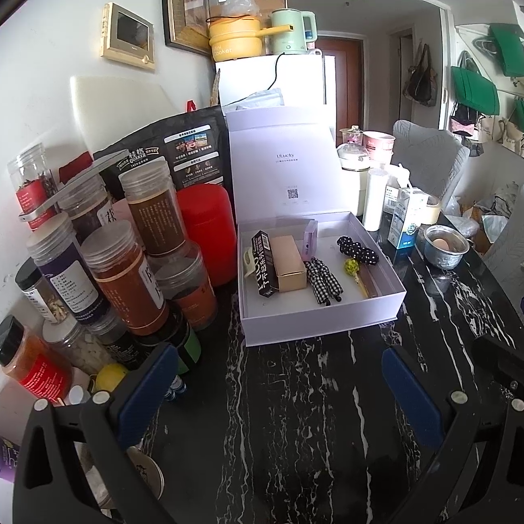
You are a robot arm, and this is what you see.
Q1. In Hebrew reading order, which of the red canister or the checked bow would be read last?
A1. the red canister

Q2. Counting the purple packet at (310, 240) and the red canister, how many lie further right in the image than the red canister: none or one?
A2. one

